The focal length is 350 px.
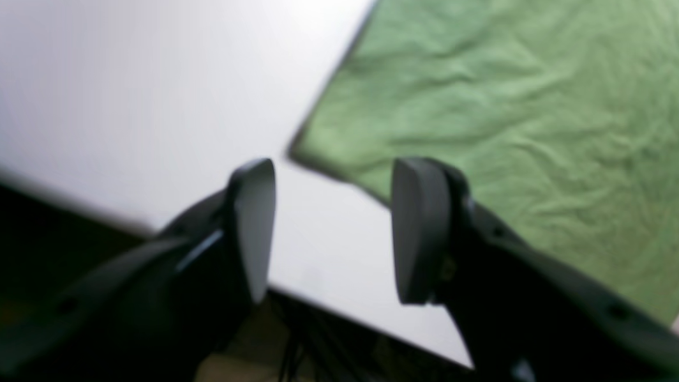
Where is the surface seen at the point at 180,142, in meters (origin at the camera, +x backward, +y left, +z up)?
(-0.162, 0.074, 0.023)

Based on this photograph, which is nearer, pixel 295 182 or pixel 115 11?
pixel 115 11

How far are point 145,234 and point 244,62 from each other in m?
0.094

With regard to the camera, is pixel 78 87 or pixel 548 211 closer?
pixel 78 87

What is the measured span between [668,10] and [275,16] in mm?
360

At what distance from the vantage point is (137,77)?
149 millimetres

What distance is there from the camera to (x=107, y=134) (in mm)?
149

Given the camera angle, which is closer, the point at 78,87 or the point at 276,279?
the point at 78,87

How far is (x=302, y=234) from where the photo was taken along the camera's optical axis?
0.200 meters

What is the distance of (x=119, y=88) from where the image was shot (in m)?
0.147

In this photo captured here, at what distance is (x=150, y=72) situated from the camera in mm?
151

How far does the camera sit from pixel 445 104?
0.224 meters

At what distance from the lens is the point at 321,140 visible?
0.192 metres

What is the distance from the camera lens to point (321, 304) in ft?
0.716

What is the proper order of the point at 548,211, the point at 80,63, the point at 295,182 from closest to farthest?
the point at 80,63, the point at 295,182, the point at 548,211

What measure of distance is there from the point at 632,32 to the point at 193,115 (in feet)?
1.157

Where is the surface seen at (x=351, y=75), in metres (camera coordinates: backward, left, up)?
(-0.191, -0.006, 0.063)

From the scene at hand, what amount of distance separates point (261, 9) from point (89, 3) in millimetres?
69

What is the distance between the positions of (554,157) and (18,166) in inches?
13.56

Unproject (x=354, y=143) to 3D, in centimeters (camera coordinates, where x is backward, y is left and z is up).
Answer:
(-20.1, -0.9, 2.7)

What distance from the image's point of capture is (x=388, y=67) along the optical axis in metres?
0.199

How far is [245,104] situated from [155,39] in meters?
0.045

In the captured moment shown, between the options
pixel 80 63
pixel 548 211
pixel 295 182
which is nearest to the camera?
pixel 80 63
